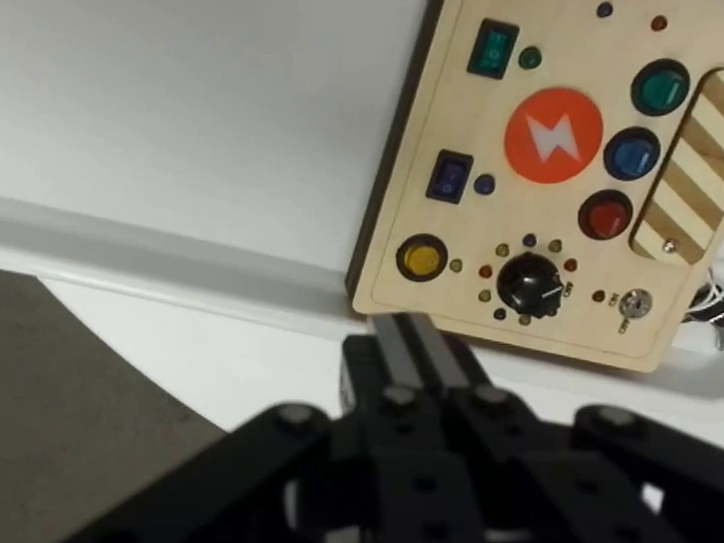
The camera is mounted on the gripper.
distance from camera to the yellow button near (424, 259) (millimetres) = 331
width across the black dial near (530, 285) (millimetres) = 28
